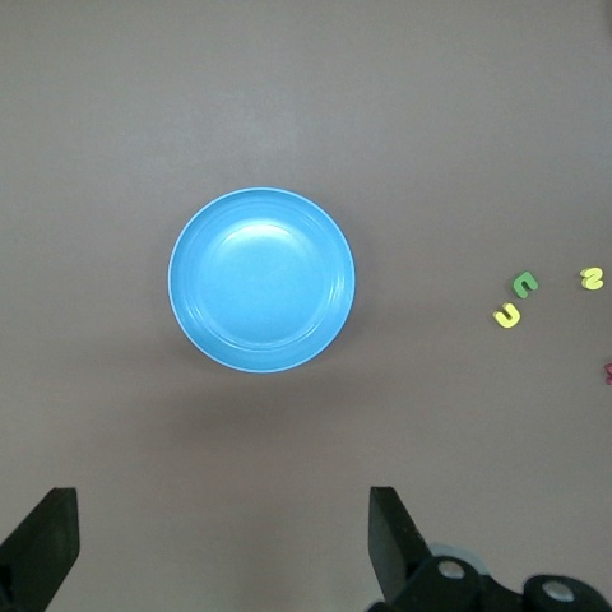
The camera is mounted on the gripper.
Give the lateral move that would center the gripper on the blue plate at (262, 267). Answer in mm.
Right: 16 millimetres.
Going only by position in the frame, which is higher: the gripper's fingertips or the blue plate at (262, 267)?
The blue plate at (262, 267).
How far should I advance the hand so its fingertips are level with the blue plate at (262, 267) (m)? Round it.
0.38 metres.
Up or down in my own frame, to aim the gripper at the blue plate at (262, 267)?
Up.
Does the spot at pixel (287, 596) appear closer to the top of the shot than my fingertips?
No.
